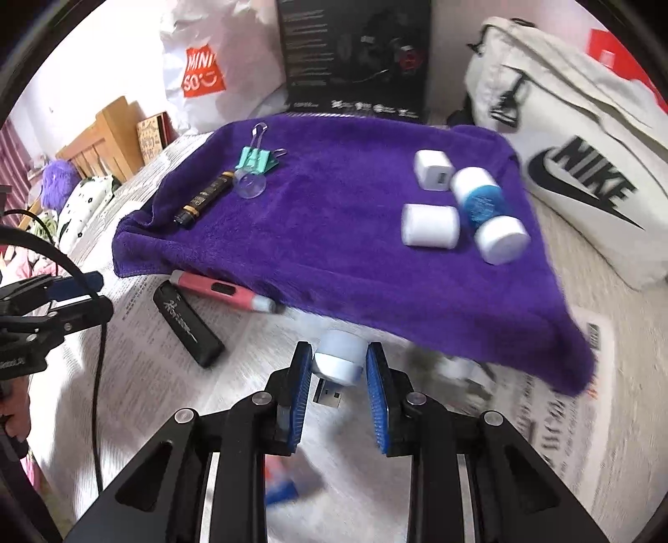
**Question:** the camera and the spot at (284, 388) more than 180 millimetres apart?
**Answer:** no

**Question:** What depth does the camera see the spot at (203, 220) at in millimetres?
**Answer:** The depth is 207 millimetres.

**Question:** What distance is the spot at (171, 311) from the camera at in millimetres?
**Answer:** Roughly 150 millimetres.

